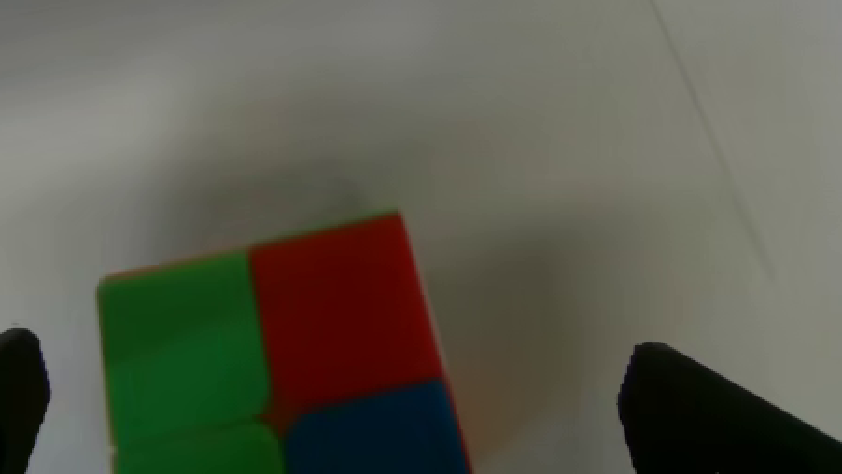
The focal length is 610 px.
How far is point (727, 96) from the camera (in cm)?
16.6
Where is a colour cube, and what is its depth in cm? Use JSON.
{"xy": [277, 392], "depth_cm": 10.9}
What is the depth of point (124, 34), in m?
0.184
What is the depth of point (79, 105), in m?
0.179
